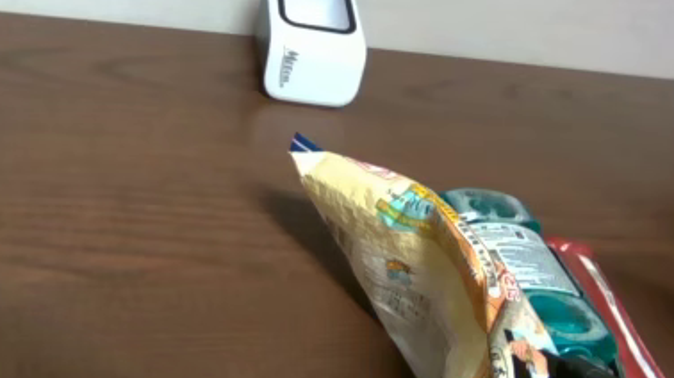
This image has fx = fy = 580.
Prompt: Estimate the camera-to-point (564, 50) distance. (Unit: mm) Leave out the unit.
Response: 787

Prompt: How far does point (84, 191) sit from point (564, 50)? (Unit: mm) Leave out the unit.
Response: 653

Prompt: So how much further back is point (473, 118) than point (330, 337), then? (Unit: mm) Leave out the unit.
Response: 285

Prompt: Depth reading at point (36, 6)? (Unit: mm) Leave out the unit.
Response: 521

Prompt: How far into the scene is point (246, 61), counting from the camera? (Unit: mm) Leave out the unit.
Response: 564

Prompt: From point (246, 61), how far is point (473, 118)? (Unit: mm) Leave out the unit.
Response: 234

